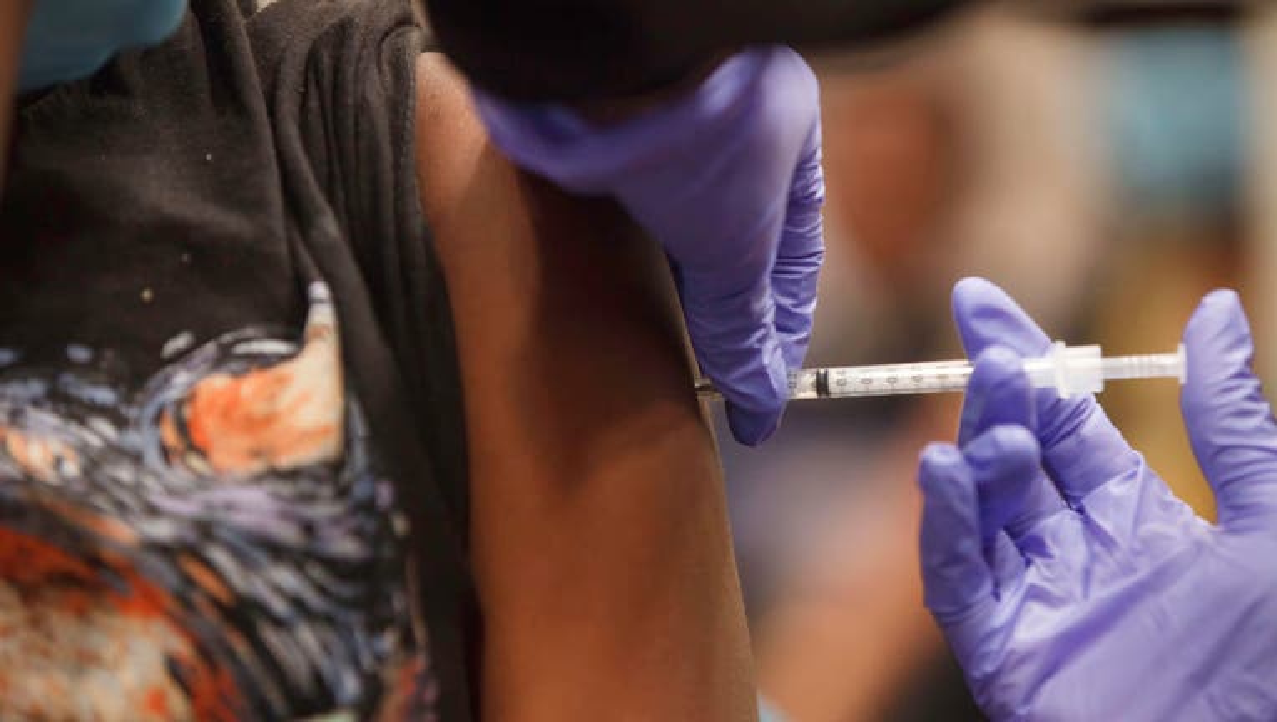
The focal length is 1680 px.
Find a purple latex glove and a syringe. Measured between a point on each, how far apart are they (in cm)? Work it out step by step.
Purple latex glove: pixel (711, 211), depth: about 37.9 cm
Syringe: pixel (955, 375), depth: about 45.7 cm
Offset in the image plane: about 7.9 cm
Depth offset = 45.7 - 37.9 = 7.8 cm
Total distance = sqrt(offset in the image plane^2 + depth offset^2) = sqrt(7.9^2 + 7.8^2) = 11.1 cm
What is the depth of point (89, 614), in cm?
36.1
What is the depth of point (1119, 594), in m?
0.441
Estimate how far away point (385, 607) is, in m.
0.375
